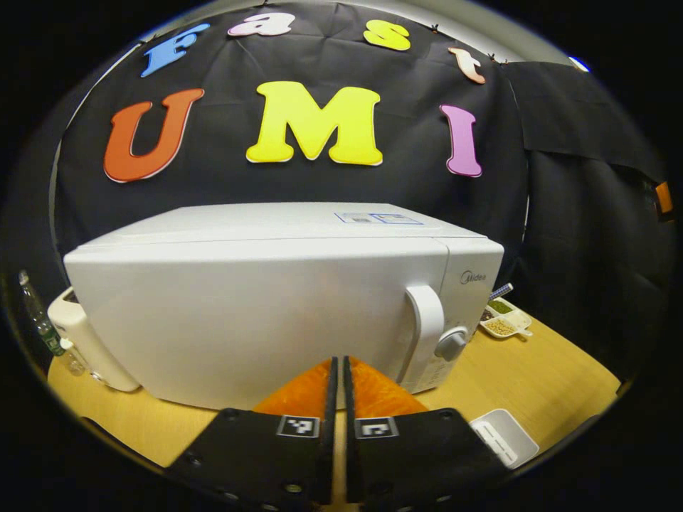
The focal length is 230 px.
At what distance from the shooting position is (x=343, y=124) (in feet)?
1.633

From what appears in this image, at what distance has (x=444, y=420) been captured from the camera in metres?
0.058

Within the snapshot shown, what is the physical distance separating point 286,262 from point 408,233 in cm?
9.8

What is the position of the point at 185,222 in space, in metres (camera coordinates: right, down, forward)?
(-0.160, -0.040, 0.191)

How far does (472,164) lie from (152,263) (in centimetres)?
82.1

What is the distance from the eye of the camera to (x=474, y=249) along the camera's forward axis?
0.156 metres

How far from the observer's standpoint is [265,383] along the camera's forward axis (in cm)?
15.9

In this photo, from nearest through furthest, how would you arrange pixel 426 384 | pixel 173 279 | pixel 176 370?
pixel 173 279 → pixel 176 370 → pixel 426 384

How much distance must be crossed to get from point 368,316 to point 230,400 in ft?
0.571

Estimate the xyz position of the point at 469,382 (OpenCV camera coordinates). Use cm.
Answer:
(19.5, 21.9, 25.6)

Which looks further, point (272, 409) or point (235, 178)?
point (235, 178)

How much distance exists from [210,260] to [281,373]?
0.116m

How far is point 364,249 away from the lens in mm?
137

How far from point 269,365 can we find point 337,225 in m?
0.138

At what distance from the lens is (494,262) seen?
165mm

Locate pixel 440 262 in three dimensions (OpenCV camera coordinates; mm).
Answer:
(70, 5, 150)

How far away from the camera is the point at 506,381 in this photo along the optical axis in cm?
23.8

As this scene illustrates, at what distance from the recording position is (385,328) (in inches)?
6.29

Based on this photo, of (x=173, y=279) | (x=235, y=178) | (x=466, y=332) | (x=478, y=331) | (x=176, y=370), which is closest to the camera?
(x=173, y=279)

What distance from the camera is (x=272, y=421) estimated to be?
6.2 centimetres

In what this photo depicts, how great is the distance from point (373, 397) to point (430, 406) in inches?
8.96

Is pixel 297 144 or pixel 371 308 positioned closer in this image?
pixel 371 308
